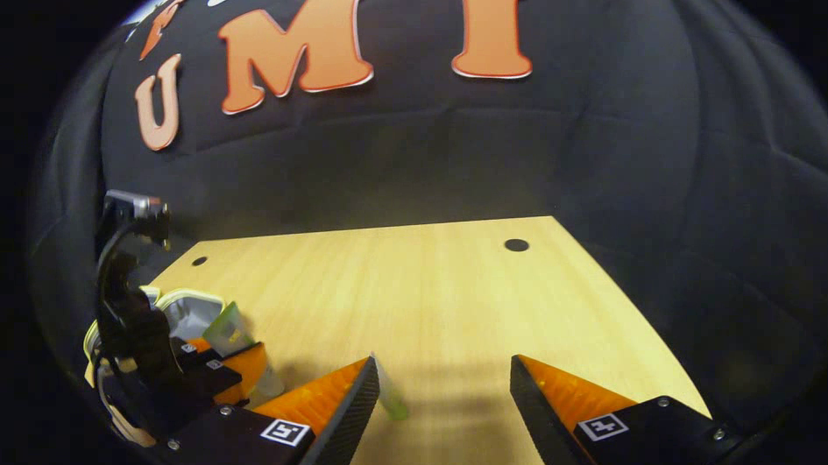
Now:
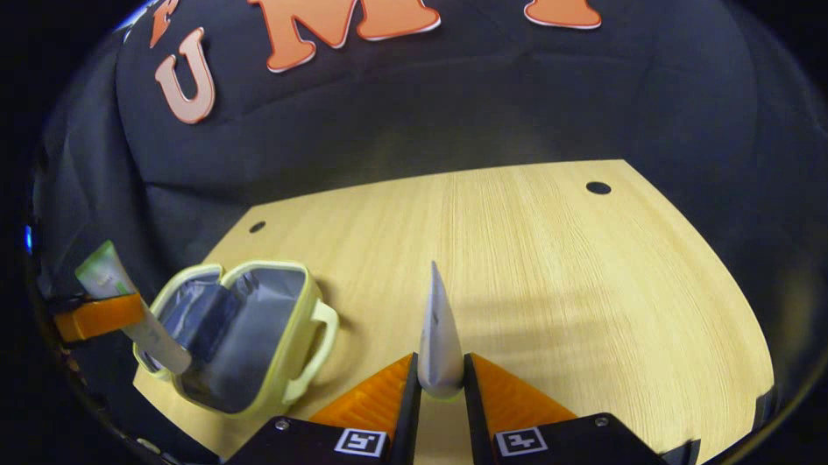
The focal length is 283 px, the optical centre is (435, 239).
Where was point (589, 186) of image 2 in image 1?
[507, 243]
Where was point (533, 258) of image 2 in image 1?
[433, 312]
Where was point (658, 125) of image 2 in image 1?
[591, 177]
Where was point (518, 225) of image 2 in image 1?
[426, 279]
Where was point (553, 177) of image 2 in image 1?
[472, 234]
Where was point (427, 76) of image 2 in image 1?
[357, 132]
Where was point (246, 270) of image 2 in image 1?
[179, 296]
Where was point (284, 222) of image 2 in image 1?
[223, 260]
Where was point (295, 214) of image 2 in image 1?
[234, 254]
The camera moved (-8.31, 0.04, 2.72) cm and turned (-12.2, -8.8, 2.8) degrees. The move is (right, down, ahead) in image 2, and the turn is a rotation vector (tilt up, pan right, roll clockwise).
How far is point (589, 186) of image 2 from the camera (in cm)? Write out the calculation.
Match in image 1: (507, 243)
Lens distortion: too large to triangulate
Depth ≈ 54.7 cm
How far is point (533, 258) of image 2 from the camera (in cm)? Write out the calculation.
Match in image 1: (433, 312)
Lens distortion: too large to triangulate
Depth ≈ 42.6 cm
